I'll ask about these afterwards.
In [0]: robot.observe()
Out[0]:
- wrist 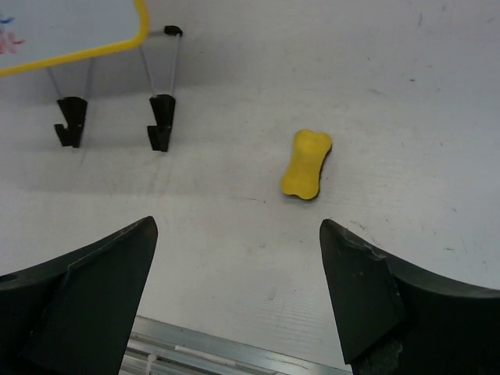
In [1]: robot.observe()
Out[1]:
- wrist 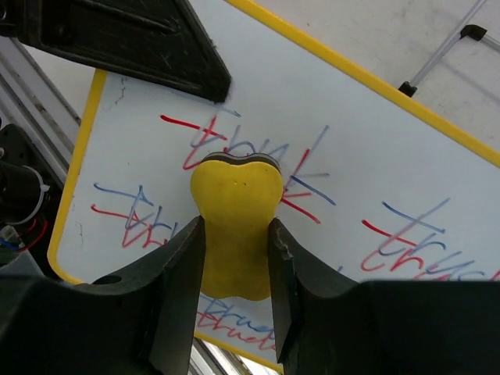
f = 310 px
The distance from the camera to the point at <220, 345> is 23 cm.
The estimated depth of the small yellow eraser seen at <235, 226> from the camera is 13 cm.
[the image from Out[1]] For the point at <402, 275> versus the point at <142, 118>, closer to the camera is the point at <142, 118>.
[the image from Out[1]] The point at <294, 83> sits 14 cm from the camera.
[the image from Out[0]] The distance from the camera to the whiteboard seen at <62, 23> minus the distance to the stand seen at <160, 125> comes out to -14 cm.
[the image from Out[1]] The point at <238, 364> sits 28 cm from the camera.
